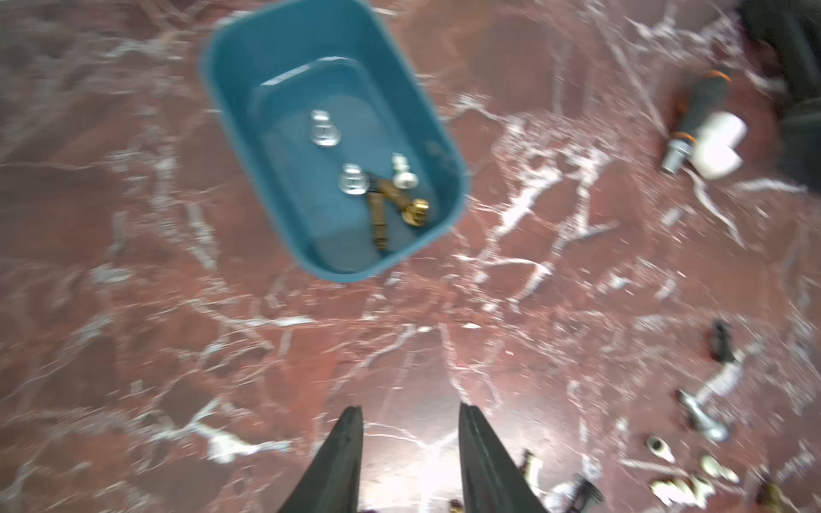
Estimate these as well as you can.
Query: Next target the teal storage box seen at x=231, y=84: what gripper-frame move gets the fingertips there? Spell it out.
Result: left: seventeen centimetres, up: ten centimetres, forward: twenty-five centimetres
